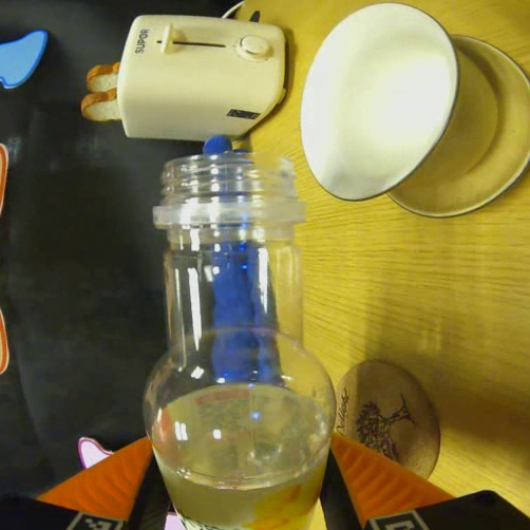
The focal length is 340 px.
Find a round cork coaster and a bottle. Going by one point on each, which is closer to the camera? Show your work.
Round cork coaster: pixel (385, 412), depth: about 17.2 cm
Bottle: pixel (240, 398), depth: about 8.3 cm
Depths: 8.3 < 17.2
Closer: bottle
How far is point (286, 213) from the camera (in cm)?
8.1
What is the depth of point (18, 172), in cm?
39.4
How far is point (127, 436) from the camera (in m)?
0.497
